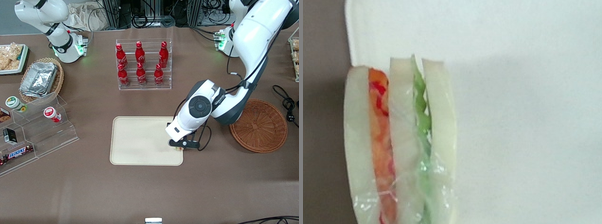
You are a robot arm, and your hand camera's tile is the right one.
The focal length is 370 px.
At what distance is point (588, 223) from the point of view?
12.36 inches

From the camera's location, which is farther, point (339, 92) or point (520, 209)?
point (520, 209)

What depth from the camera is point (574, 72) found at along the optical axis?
0.947 ft

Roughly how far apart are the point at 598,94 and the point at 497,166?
10.1 centimetres

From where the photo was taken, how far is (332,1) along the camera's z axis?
0.856 ft

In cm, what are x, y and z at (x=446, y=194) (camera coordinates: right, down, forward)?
(-0.2, 3.1, 13.6)

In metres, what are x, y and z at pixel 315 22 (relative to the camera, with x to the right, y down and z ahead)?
(-0.097, -0.064, 0.262)

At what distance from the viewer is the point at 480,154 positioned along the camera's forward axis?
0.954 ft

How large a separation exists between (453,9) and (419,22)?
0.028 meters

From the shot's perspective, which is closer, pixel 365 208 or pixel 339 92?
pixel 365 208

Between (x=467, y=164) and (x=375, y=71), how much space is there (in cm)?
15.7

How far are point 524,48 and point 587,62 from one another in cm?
5.2

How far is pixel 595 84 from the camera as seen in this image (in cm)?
29.2

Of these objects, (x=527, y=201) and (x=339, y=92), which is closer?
(x=339, y=92)

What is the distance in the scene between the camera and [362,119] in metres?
0.142

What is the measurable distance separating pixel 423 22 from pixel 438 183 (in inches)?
6.46

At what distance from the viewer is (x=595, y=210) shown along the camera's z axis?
0.312 meters

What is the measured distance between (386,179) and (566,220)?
226mm

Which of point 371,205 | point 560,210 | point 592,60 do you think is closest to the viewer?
point 371,205

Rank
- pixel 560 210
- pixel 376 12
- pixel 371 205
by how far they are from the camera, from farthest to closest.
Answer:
pixel 560 210 → pixel 376 12 → pixel 371 205

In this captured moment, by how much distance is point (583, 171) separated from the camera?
1.000 ft

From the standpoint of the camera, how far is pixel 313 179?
282 mm

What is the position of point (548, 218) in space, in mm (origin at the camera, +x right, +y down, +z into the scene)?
(82, 91, 309)
